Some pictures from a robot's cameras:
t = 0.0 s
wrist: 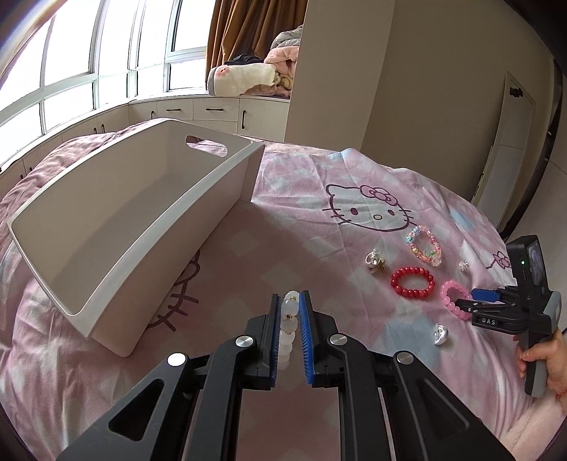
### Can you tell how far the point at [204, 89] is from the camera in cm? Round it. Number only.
140

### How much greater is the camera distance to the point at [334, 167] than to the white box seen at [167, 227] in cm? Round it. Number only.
32

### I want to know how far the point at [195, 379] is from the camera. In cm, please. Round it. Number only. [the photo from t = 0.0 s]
6

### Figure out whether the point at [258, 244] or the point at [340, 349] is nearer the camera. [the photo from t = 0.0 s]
point at [340, 349]

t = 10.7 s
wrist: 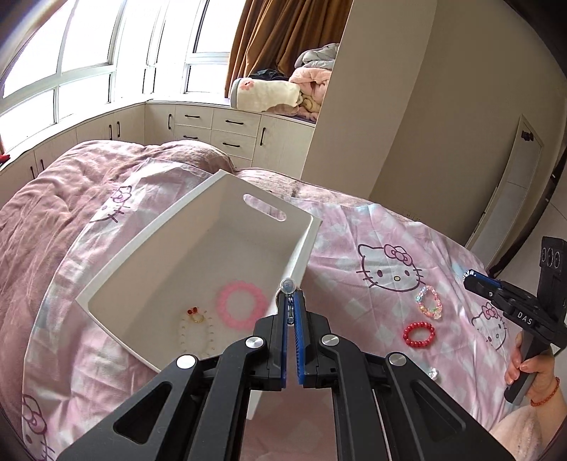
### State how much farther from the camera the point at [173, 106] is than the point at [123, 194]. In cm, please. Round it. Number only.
92

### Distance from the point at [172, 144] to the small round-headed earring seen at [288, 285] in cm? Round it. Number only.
61

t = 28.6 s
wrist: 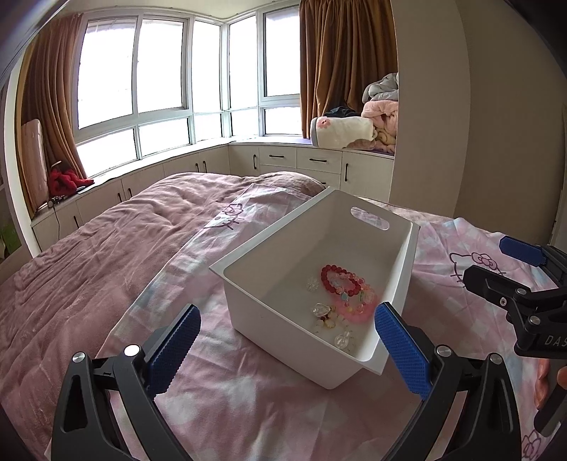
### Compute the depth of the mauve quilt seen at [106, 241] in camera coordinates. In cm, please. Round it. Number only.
49

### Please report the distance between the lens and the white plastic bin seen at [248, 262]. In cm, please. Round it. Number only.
24

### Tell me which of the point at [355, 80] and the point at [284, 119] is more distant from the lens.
point at [284, 119]

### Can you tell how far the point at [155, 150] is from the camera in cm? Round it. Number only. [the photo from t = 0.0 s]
28

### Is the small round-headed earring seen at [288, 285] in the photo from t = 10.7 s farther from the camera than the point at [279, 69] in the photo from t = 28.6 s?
no

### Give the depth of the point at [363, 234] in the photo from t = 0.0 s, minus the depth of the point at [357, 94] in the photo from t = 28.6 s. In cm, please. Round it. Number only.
-113

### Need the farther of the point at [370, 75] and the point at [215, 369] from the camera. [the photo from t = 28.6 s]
point at [370, 75]

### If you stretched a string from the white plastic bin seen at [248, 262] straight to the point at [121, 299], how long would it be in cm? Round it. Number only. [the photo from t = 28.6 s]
24

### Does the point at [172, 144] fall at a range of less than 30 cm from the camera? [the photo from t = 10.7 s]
no

